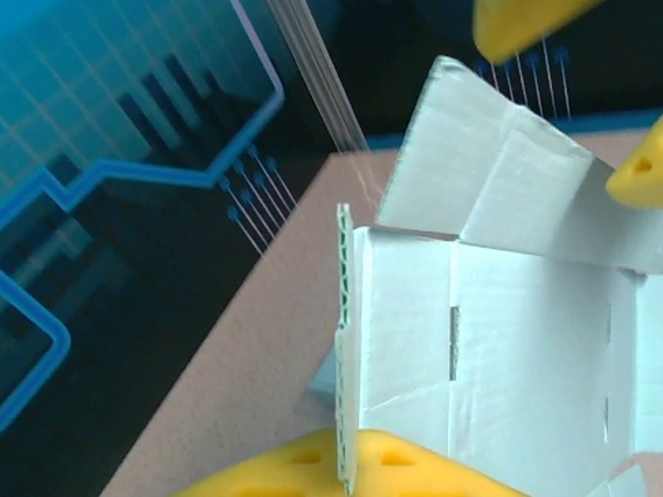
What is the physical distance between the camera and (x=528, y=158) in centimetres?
14.4

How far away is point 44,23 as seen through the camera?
54.3 cm

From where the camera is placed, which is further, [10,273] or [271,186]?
[271,186]

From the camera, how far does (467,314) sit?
142 millimetres

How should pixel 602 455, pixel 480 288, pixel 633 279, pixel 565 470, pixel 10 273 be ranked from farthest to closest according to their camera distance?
pixel 10 273
pixel 633 279
pixel 602 455
pixel 565 470
pixel 480 288

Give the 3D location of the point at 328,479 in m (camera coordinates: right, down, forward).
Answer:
(0.000, 0.031, 0.071)

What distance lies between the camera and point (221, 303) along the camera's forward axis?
2.406 feet

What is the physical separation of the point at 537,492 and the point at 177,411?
53.5cm

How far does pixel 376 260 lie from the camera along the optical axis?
111mm

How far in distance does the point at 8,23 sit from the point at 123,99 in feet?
0.422

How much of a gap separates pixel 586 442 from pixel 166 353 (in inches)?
21.36

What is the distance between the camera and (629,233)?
223 mm

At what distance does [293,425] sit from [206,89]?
44.0 cm

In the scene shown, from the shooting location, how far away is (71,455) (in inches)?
22.26

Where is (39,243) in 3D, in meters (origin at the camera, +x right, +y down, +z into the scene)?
(-0.294, -0.005, 0.541)

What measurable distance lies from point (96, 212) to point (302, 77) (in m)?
0.416

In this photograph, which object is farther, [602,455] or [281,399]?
[281,399]

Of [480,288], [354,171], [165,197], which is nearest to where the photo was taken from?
[480,288]

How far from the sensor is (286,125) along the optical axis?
33.00 inches

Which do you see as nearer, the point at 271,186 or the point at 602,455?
the point at 602,455

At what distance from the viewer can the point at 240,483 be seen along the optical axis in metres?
0.070

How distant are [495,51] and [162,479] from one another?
21.33 inches

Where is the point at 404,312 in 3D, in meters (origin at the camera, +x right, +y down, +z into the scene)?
(0.017, 0.015, 0.120)
